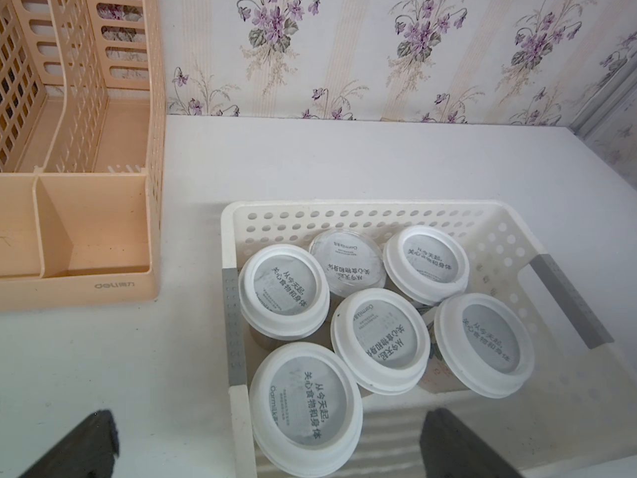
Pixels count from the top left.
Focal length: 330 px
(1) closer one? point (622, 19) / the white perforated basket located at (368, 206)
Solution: white perforated basket located at (368, 206)
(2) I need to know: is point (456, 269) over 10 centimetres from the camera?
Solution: Yep.
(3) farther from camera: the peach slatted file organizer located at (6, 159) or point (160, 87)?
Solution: point (160, 87)
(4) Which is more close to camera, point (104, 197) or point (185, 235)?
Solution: point (104, 197)
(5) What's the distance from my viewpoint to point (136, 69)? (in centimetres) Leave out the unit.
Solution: 43.1
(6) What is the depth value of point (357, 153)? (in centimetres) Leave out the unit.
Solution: 51.2
